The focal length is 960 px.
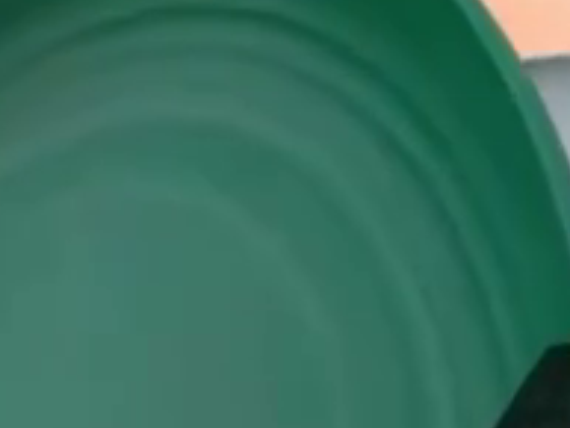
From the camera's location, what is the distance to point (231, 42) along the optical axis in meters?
0.177

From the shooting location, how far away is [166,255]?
0.571 ft

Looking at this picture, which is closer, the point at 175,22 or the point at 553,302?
the point at 553,302

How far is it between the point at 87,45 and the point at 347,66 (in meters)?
0.060

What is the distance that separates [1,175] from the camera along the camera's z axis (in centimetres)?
20.1

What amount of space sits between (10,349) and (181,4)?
69mm

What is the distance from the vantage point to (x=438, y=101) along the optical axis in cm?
14.2

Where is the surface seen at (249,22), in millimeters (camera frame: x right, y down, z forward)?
(-5, -33, 175)

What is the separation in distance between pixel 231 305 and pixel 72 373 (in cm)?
3.2

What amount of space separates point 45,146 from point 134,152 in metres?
0.021

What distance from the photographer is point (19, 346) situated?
18.5 cm

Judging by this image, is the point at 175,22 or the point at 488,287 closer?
the point at 488,287

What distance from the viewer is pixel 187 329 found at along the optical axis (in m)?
0.167

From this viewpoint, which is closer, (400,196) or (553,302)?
(553,302)

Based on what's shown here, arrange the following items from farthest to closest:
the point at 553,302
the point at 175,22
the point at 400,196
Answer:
the point at 175,22 → the point at 400,196 → the point at 553,302

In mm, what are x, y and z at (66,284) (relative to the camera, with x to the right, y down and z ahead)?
(-37, 13, 184)

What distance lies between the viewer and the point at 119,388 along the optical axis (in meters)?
0.170

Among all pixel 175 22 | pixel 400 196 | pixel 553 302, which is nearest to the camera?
pixel 553 302

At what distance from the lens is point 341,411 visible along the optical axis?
0.479ft

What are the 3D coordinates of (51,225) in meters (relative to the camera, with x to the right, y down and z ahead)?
(-0.041, 0.002, 0.190)

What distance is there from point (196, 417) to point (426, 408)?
4.1 cm

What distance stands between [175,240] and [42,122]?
0.138 feet

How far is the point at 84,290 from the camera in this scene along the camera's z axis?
0.594 ft
